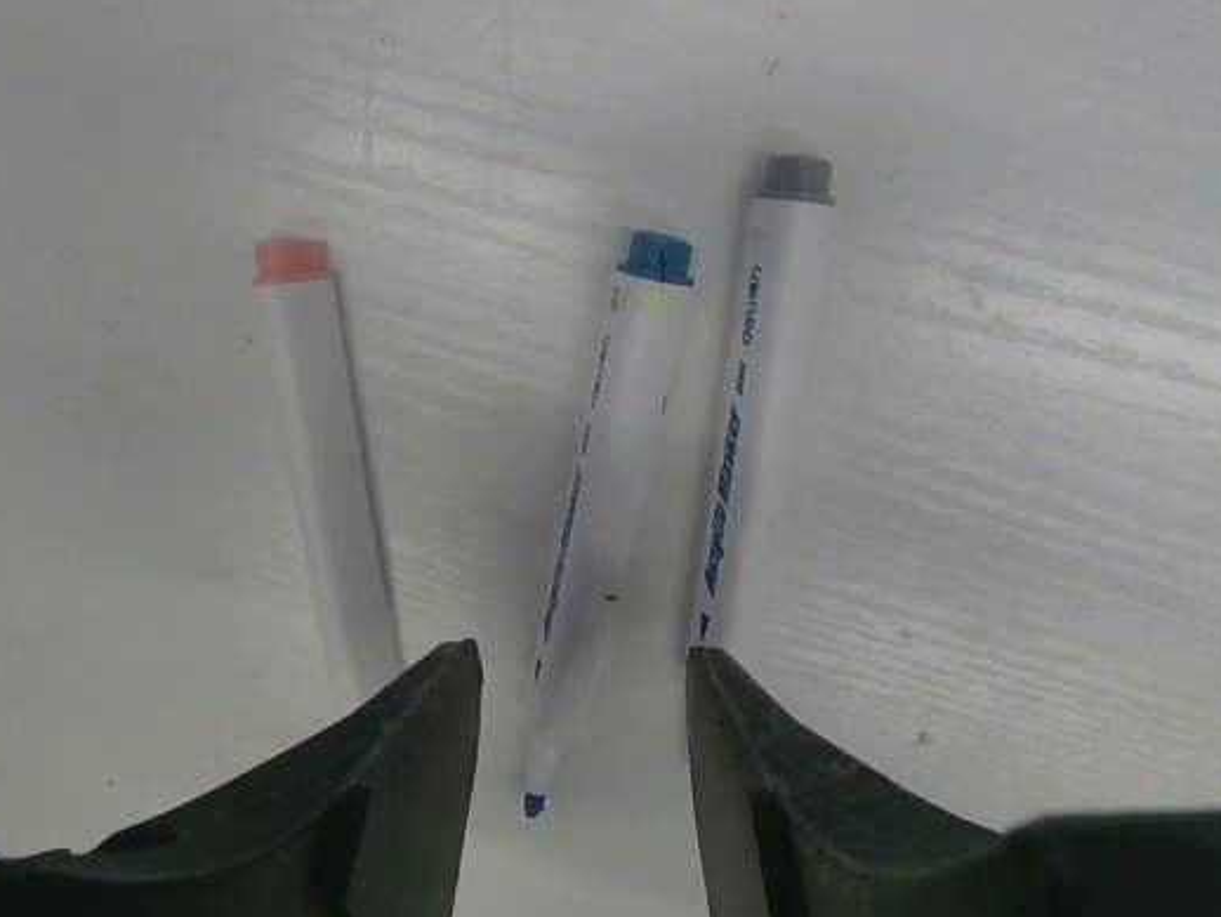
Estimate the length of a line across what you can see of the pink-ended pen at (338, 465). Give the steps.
True size ≈ 1.3 cm
Edge pixels: (292, 474), (369, 460)
Size in pixels = √((369 - 292)² + (474 - 460)²) = 78 px
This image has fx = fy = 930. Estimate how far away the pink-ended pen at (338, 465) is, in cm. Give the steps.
Distance from the camera = focal length × true size / size in pixels = 930 × 1.3 / 78 = 15.5 cm
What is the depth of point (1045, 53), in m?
0.139
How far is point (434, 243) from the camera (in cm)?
15.2
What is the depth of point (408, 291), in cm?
15.5
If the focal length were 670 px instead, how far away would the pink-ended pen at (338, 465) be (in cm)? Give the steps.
Distance from the camera = focal length × true size / size in pixels = 670 × 1.3 / 78 = 11.2 cm
